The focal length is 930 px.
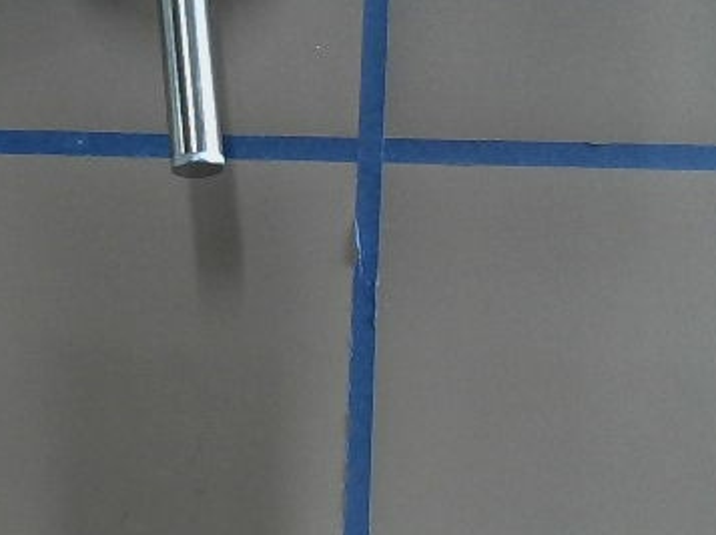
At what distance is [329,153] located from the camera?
0.37 m

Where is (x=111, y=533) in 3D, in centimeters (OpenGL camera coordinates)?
(-9.8, -10.6, -36.7)

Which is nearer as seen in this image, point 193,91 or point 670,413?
point 193,91

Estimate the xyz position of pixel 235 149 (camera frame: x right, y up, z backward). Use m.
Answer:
(-0.050, 0.048, -0.375)

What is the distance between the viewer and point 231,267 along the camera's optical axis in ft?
1.22

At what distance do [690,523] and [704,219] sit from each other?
11.8 cm

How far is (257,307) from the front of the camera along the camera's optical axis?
0.37m

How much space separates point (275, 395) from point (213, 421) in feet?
0.09

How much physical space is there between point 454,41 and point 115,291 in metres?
0.17

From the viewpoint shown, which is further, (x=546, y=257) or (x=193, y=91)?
(x=546, y=257)

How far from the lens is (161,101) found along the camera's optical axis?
14.84 inches

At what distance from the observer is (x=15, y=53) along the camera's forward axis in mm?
380

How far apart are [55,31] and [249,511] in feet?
0.69

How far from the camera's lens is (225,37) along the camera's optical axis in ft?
1.24

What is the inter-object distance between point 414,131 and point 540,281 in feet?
0.26

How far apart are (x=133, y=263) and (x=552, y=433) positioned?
7.08 inches

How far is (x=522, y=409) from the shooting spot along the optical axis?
36.5cm

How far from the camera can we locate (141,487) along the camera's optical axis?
0.37m

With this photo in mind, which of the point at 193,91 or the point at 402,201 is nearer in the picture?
the point at 193,91

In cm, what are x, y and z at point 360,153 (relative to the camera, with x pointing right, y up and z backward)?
(0.1, 4.6, -37.3)

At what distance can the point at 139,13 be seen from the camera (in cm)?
37.9
